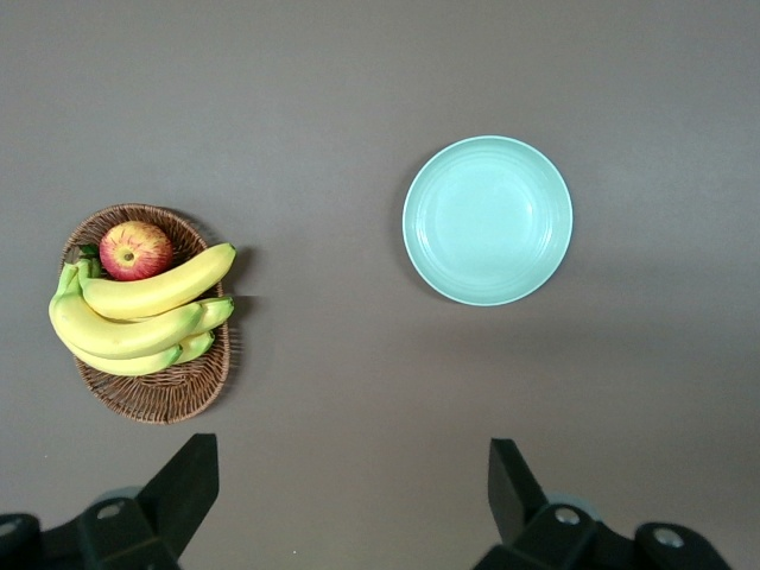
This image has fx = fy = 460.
the pale mint plate seen at x=487, y=219 span across	19.9 centimetres
estimated depth of the brown wicker basket seen at x=156, y=398	60.1 centimetres
